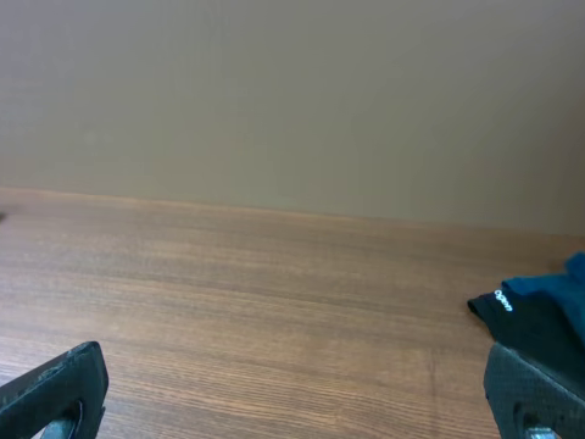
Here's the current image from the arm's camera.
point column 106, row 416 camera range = 30.0 cm.
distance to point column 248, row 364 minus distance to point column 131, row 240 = -19.9 cm.
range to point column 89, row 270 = 48.3 cm.
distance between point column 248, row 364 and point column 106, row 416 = 11.4 cm.
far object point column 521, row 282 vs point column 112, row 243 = Point column 112, row 243.
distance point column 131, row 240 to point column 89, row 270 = 7.6 cm.
